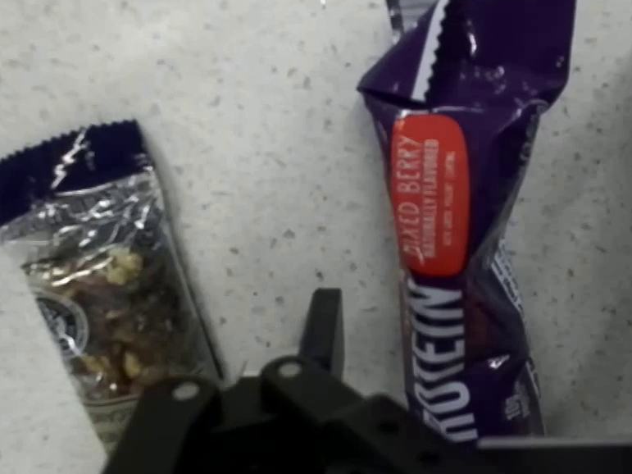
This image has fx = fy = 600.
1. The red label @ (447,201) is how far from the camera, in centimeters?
~13.4cm
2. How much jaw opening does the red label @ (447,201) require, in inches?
~0.7in
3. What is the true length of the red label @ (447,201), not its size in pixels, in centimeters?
~3.7cm
